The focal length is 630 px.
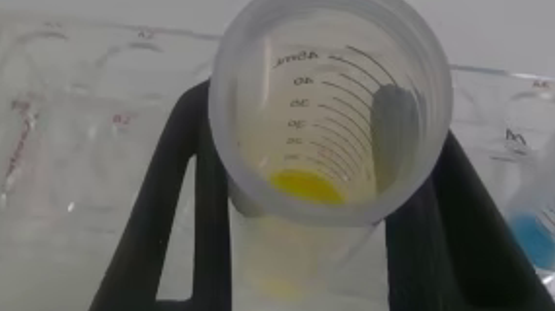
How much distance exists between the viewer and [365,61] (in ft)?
0.36

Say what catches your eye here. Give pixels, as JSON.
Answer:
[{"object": "clear rack", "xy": [51, 146]}]

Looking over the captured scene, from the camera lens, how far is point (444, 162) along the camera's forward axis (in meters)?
0.10

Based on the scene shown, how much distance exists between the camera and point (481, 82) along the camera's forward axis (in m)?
0.32

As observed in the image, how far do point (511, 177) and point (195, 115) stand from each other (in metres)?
0.21

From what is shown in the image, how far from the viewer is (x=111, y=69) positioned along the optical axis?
1.043 ft

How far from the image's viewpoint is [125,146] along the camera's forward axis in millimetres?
293

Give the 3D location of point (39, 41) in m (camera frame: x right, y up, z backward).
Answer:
(-0.125, 0.060, -0.326)

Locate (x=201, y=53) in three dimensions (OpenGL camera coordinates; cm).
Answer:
(-3.9, 5.3, -32.5)

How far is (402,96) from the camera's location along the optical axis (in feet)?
0.35

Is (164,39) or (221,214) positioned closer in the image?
(221,214)

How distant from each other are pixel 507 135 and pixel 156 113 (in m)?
0.17

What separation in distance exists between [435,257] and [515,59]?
0.27m

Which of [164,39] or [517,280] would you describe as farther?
[164,39]

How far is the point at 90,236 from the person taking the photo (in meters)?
0.28

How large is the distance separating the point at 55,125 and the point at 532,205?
0.22 m

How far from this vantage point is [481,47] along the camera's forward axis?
0.33 m

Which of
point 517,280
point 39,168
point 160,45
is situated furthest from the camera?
point 160,45
